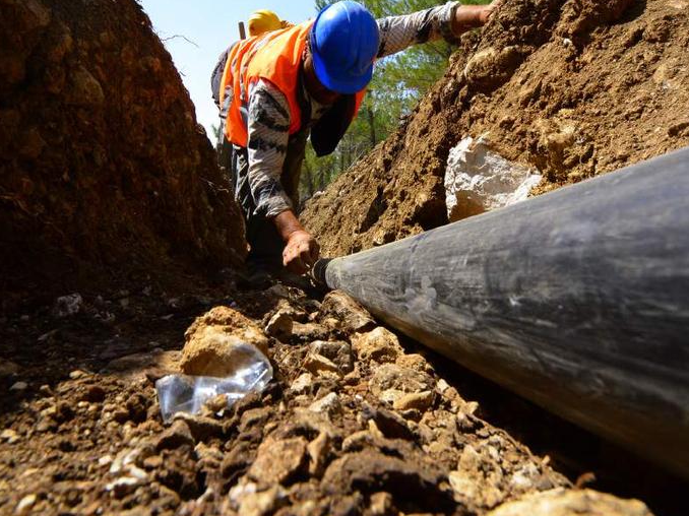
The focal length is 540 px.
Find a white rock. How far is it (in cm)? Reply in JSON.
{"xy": [484, 180], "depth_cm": 136.0}
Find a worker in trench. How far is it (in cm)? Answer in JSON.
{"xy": [307, 109], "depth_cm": 169.6}
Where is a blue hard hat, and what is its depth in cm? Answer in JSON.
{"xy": [345, 47], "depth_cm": 147.3}
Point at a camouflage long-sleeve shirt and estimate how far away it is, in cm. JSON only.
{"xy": [277, 108], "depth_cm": 152.1}
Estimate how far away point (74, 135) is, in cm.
135.9
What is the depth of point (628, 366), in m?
0.542
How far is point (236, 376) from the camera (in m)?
0.838
